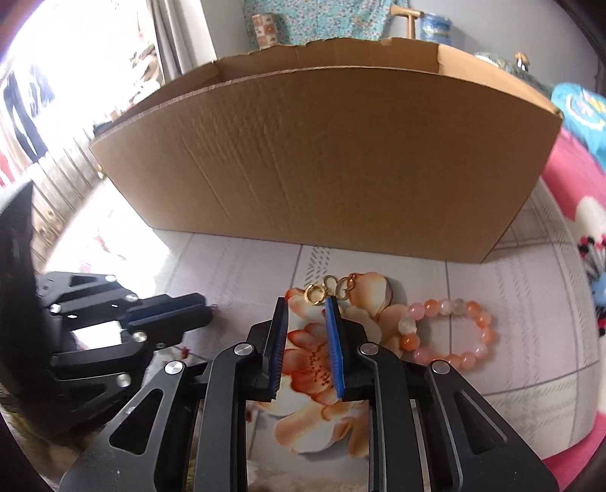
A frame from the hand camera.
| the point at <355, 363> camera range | 73mm |
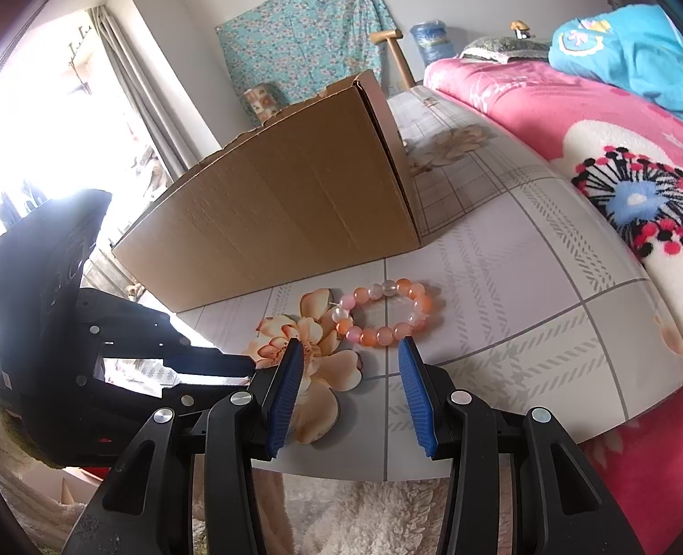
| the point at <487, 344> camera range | 105mm |
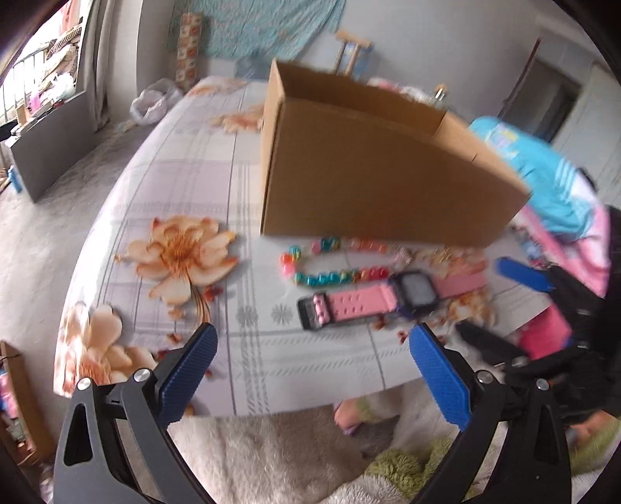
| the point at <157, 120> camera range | 1083mm |
